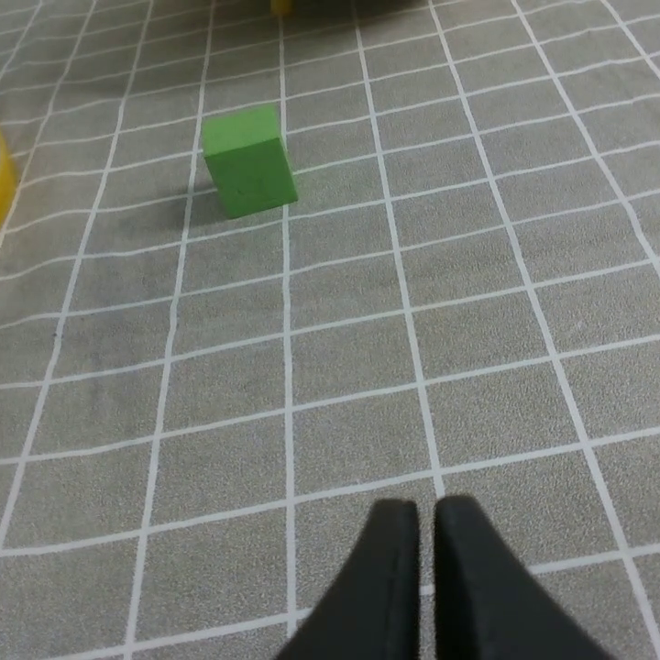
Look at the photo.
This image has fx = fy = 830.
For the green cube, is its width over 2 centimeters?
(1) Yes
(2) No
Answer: (1)
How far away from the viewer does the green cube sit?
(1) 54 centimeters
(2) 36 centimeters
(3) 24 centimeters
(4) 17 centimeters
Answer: (2)
